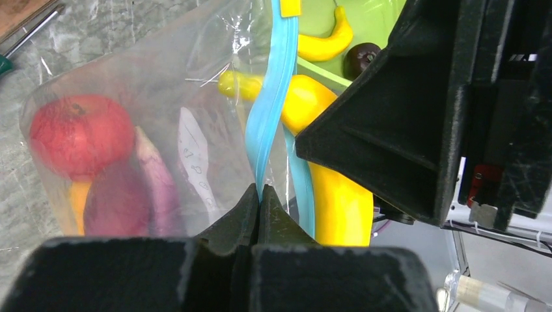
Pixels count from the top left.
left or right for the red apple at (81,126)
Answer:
Left.
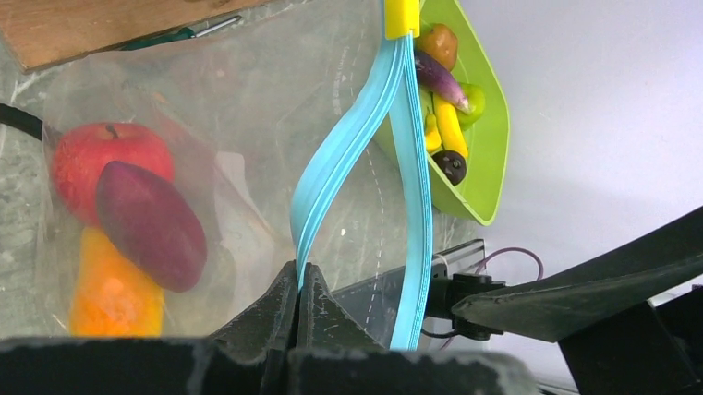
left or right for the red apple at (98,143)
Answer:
Left.
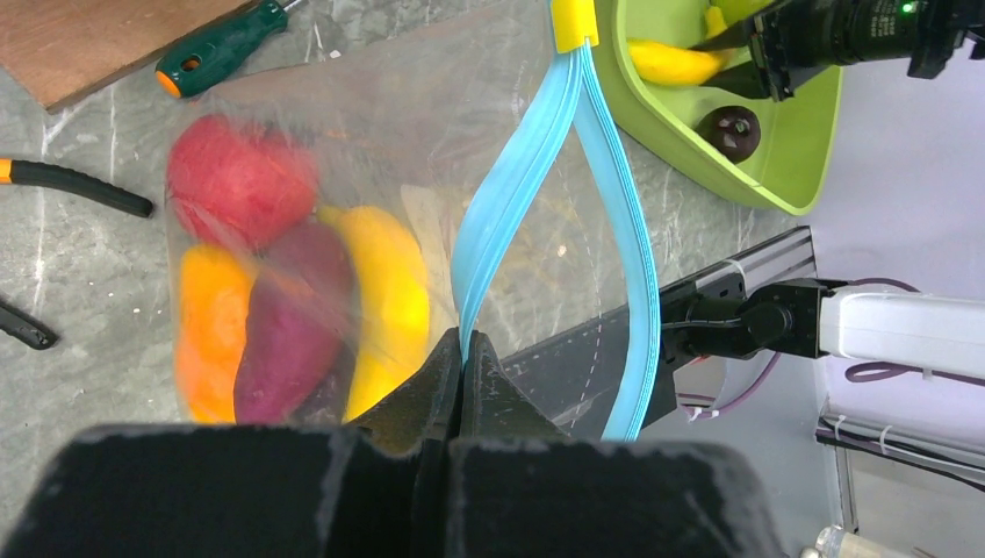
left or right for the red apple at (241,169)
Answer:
Left.
